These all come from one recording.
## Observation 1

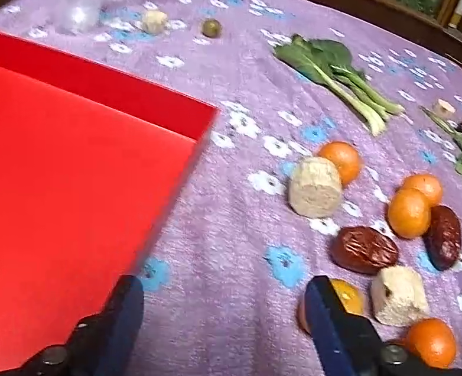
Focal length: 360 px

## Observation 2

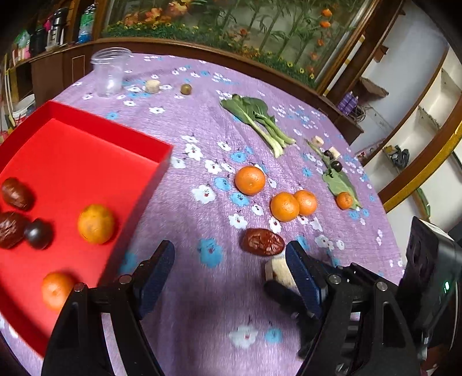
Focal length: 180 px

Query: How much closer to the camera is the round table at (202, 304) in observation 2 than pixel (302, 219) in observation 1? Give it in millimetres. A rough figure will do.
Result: 112mm
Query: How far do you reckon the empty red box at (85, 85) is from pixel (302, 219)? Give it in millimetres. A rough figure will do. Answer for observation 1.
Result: 189mm
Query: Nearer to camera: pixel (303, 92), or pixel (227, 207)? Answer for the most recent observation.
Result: pixel (227, 207)
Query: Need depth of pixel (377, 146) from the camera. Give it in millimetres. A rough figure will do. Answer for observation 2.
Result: 1040mm
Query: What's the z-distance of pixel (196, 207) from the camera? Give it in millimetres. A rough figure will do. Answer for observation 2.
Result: 181mm
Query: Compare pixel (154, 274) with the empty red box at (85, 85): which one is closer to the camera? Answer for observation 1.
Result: pixel (154, 274)
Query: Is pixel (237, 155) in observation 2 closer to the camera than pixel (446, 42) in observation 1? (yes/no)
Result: yes
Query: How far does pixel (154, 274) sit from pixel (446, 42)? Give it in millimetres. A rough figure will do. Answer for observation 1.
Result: 1622mm
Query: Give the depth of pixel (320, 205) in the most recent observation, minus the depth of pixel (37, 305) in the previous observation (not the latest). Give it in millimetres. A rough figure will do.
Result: 115mm
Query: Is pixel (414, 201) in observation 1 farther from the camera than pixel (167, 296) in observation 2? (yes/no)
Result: yes
